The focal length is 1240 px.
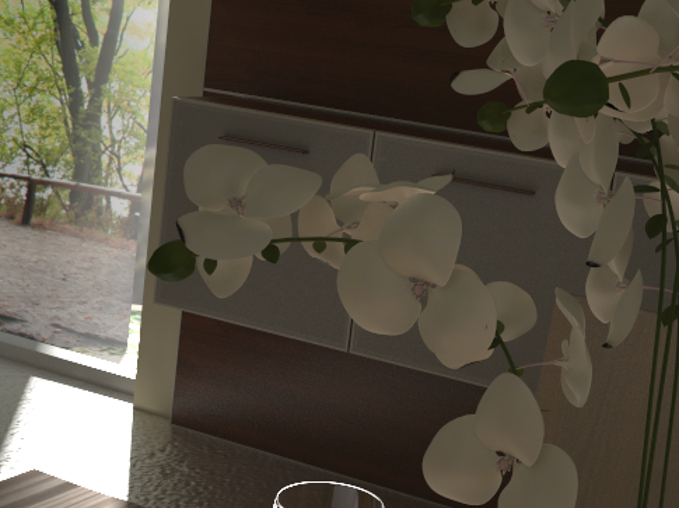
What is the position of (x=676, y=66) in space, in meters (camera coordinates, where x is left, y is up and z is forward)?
(-0.08, 0.04, 0.28)

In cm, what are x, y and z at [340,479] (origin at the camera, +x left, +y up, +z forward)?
(-1, -65, 359)

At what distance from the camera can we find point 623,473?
1.36 meters

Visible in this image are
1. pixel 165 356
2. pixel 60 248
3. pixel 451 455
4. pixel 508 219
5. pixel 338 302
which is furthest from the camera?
pixel 60 248

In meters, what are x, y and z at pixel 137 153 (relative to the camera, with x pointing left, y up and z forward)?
(0.65, 0.32, 4.05)

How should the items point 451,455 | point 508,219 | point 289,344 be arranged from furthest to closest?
point 289,344
point 508,219
point 451,455

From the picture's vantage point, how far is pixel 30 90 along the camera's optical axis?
4237mm

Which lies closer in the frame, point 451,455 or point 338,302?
point 451,455

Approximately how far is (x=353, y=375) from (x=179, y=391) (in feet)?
2.02

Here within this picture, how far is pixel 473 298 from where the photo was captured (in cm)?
34

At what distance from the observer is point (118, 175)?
161 inches

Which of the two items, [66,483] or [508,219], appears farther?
[66,483]

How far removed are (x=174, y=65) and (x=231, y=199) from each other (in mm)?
3514

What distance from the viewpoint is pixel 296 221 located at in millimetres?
3194

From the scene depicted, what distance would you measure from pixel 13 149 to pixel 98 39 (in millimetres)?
520

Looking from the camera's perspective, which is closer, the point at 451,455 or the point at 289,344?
the point at 451,455

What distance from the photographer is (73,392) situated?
4.11 meters

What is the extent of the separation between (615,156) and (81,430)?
3.56 m

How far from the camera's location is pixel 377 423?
3.54 m

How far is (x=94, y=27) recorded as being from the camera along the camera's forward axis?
408cm

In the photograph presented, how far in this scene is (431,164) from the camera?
299 centimetres

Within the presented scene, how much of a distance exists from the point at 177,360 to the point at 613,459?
103 inches

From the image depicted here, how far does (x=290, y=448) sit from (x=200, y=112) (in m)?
1.05
